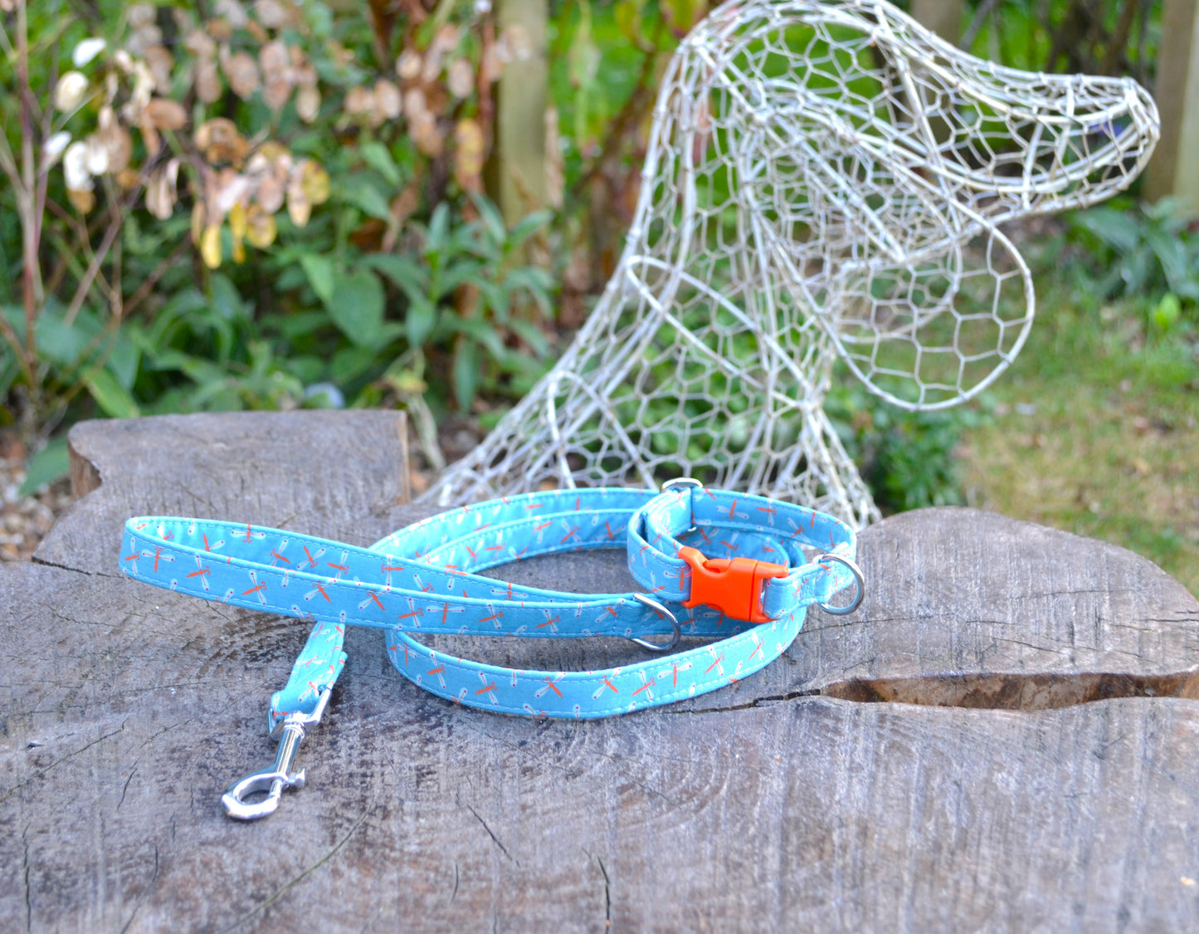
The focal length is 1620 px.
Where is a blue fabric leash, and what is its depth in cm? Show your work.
Location: (445, 595)
Edge pixels: (134, 577), (859, 577)
Span in the image = 859 - 134 = 725 px
Actual span ~ 38.5 cm
Distance from the camera = focal length * actual span / span in the image = 1620 * 38.5 / 725 = 86.0 cm
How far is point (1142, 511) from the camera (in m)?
1.381
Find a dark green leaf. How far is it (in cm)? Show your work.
Location: (358, 305)
Edge pixels: (352, 272), (365, 347)
Span in the image = sqrt((365 - 352)**2 + (347 - 272)**2) = 76 px
Actual span ~ 6.7 cm
Distance from the camera = focal length * actual span / span in the image = 1620 * 6.7 / 76 = 142.8 cm
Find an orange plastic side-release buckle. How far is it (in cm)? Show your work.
Location: (729, 584)
Edge pixels: (679, 556), (760, 593)
Span in the image = sqrt((760 - 679)**2 + (593 - 556)**2) = 89 px
Actual span ~ 4.7 cm
Distance from the camera = focal length * actual span / span in the image = 1620 * 4.7 / 89 = 85.6 cm
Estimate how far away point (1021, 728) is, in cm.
82.3
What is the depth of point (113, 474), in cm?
99.6
